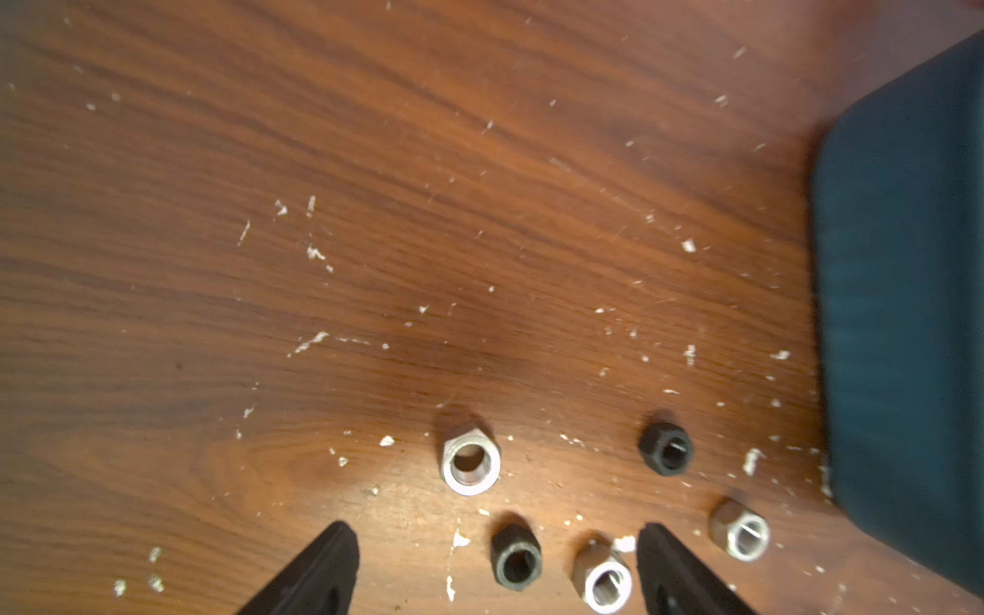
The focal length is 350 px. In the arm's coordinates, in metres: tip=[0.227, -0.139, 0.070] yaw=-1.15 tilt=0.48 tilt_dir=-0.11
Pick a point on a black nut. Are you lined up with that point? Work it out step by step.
Black nut: pixel (517, 558)
Spot straight below the gripper: (460, 454)
Error right in the image ≈ 0.024 m
Error up in the image ≈ -0.044 m
Image right, in the arm's axes = (cos(yaw), sin(yaw)) = (cos(-1.15), sin(-1.15)) = (0.408, -0.913)
Image up, in the arm's axes = (-sin(yaw), cos(yaw)) = (0.913, 0.408)
Move = error right × image right + error up × image up = 0.024 × (0.408, -0.913) + (-0.044) × (0.913, 0.408) = (-0.030, -0.040) m
Goal = tip + move = (0.227, -0.139) + (-0.030, -0.040) = (0.197, -0.179) m
Distance to move = √((-0.030)² + (-0.040)²) = 0.050 m
Lined up (within 0.02 m)? 0.050 ≥ 0.02, so no
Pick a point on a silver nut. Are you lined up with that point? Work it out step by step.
Silver nut: pixel (602, 577)
Spot straight below the gripper: (460, 454)
Error right in the image ≈ 0.066 m
Error up in the image ≈ -0.060 m
Image right, in the arm's axes = (cos(yaw), sin(yaw)) = (cos(-1.15), sin(-1.15)) = (0.408, -0.913)
Image up, in the arm's axes = (-sin(yaw), cos(yaw)) = (0.913, 0.408)
Move = error right × image right + error up × image up = 0.066 × (0.408, -0.913) + (-0.060) × (0.913, 0.408) = (-0.028, -0.085) m
Goal = tip + move = (0.227, -0.139) + (-0.028, -0.085) = (0.199, -0.224) m
Distance to move = √((-0.028)² + (-0.085)²) = 0.089 m
Lined up (within 0.02 m)? 0.089 ≥ 0.02, so no
